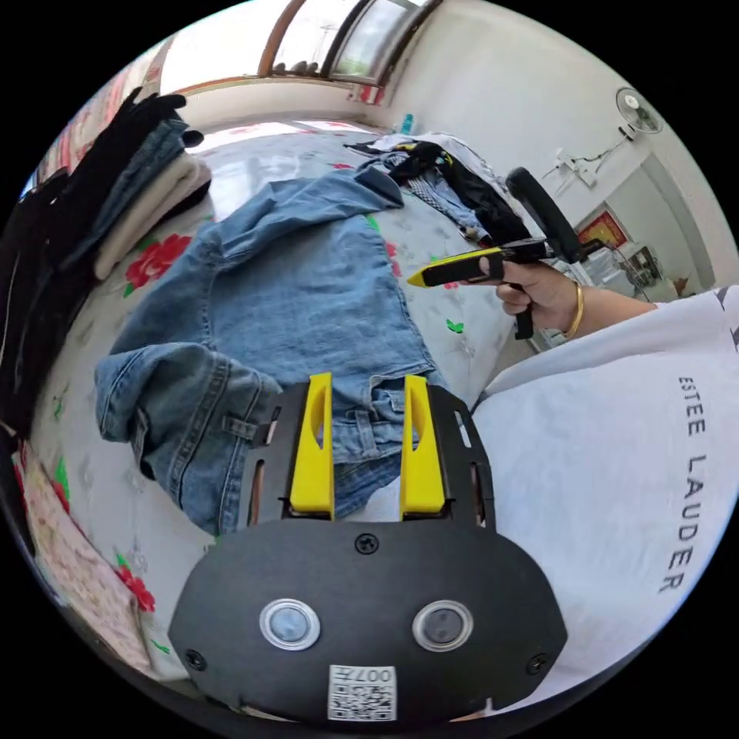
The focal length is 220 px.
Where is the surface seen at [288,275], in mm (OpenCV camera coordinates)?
(-107, -128, 253)

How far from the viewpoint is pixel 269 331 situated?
22.3 cm

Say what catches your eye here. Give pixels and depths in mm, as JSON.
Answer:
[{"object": "blue jeans", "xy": [308, 292], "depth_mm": 252}]

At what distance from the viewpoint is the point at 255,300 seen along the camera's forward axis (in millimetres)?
230

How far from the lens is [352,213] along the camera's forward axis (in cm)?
32.3

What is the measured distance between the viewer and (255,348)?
21.3 cm

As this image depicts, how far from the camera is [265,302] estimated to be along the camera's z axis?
23.2cm

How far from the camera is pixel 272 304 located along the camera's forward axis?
234 millimetres

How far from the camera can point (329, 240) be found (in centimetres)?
29.0

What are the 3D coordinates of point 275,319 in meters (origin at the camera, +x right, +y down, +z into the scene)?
(-0.109, -0.064, 0.230)

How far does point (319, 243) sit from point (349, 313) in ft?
0.44

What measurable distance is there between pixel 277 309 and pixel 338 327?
75mm

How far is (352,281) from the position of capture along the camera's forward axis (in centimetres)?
27.4

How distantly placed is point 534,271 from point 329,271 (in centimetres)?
24.7

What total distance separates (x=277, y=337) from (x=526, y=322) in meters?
0.29
